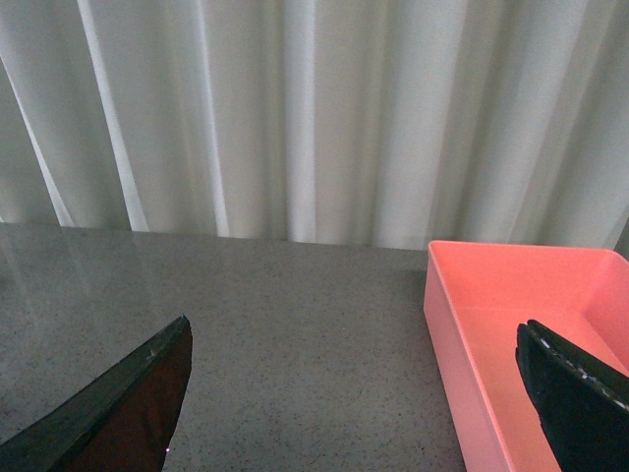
* **camera range to the spot at pixel column 301, row 97:** 58.2 centimeters
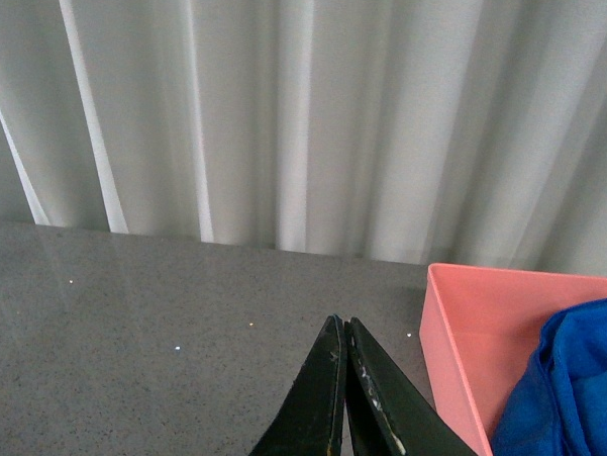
* **camera range to the spot at pixel column 342, row 93:** 55.4 centimeters
